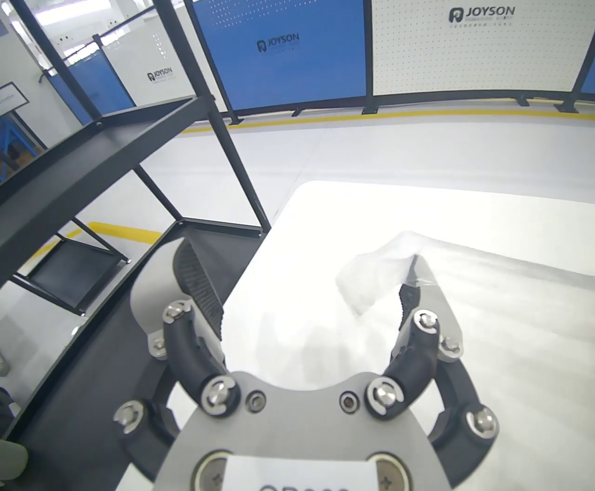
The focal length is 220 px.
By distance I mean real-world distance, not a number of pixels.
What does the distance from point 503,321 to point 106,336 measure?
73.9cm

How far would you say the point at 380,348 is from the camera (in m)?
0.204

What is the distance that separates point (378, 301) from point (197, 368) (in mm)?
199

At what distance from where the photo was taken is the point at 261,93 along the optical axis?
2.131 metres

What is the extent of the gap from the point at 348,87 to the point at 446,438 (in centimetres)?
232.8

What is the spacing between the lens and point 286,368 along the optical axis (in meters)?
0.212

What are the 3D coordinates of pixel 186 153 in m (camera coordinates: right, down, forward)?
(-1.123, -0.899, 2.106)

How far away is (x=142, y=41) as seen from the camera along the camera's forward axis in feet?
6.349

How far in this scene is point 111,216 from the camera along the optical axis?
5.341 ft

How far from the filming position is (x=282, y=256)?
0.980 ft

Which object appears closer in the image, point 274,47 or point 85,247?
point 85,247

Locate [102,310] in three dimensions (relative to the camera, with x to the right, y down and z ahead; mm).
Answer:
(-517, 168, 546)

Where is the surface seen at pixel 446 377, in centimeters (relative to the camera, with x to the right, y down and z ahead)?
(5.1, 4.7, 7.6)

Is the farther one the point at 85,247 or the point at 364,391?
the point at 85,247

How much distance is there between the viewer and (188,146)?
2207 millimetres

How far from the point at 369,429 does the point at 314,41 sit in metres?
2.336

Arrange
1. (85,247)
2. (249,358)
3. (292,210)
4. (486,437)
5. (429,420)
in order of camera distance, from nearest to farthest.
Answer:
1. (486,437)
2. (429,420)
3. (249,358)
4. (292,210)
5. (85,247)

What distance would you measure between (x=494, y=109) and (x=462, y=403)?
229.5 centimetres

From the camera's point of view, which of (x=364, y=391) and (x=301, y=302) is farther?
(x=301, y=302)

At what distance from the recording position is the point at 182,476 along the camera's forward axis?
5.0 centimetres

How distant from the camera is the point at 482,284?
216 mm

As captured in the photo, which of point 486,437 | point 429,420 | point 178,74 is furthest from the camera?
point 178,74

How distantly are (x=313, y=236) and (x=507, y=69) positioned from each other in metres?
2.182
